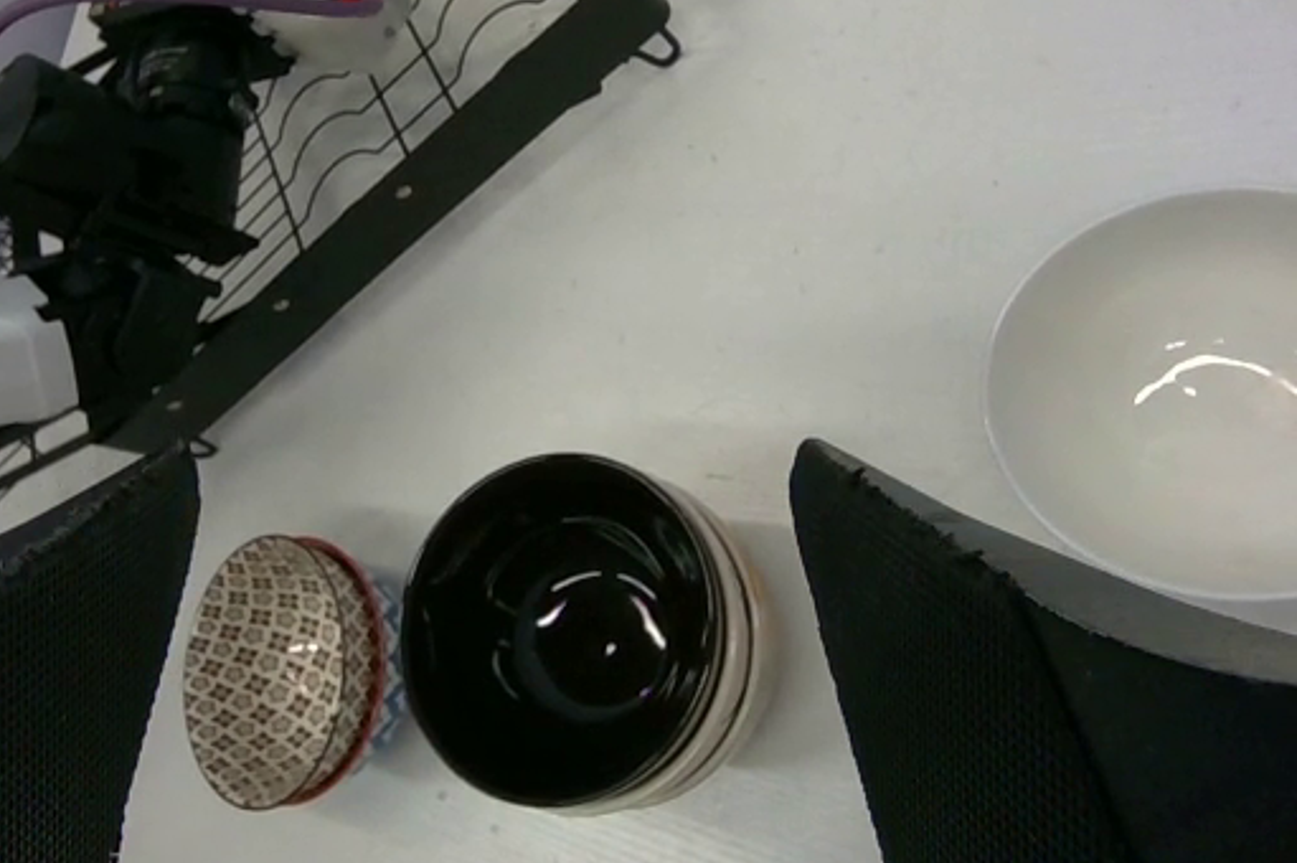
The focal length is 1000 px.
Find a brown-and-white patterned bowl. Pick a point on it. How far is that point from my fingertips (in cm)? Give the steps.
Where the fingertips would meet: pixel (495, 438), depth ≈ 14.9 cm
Brown-and-white patterned bowl: pixel (262, 684), depth ≈ 48.7 cm
Ahead = object depth − fingertip depth = 48.7 − 14.9 = 33.8 cm
Right of the fingertips ≈ -11.7 cm
Down from the fingertips ≈ 16.1 cm
Total distance = √(ahead² + right² + down²) = √(33.8² + (-11.7)² + 16.1²) = 39.2 cm
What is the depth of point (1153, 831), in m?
0.07
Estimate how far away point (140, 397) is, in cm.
48.0
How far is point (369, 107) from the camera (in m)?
0.61
